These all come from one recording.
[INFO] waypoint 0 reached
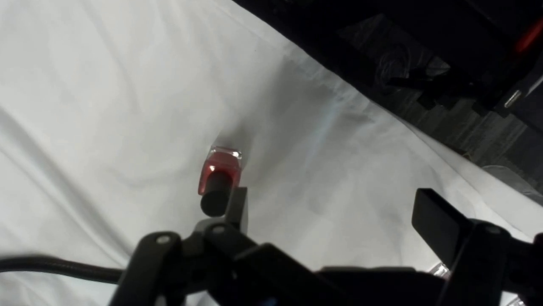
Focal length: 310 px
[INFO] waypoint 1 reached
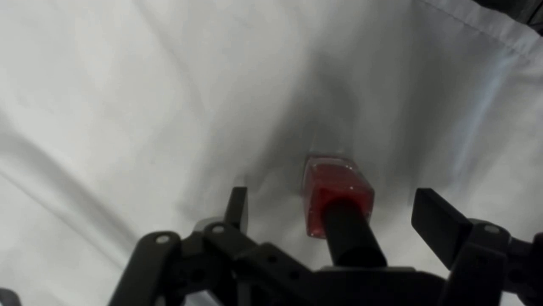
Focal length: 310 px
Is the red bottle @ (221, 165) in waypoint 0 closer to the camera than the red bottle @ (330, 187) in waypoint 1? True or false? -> False
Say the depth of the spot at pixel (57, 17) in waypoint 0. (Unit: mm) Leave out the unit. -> 215
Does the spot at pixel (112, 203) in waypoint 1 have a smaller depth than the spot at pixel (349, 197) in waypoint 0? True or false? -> True
